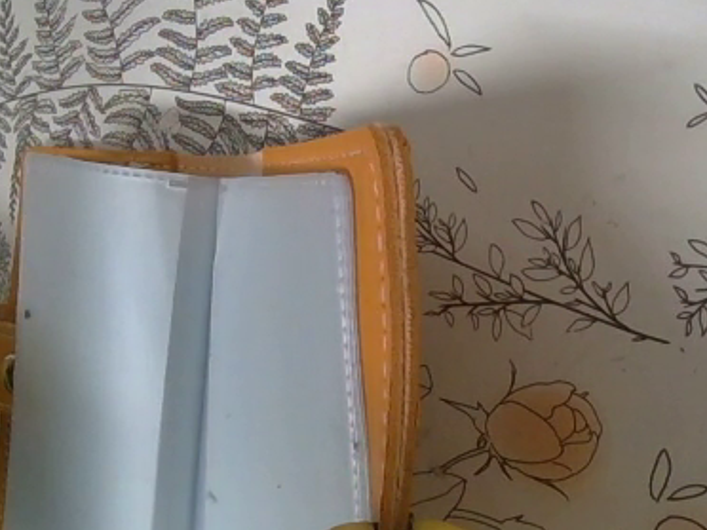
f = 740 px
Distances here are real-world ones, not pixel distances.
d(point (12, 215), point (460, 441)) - 14.7 cm
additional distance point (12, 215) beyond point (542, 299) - 9.1 cm
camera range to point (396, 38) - 13.7 cm
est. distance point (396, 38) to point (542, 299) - 5.5 cm
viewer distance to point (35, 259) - 16.3 cm
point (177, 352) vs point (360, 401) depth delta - 3.3 cm
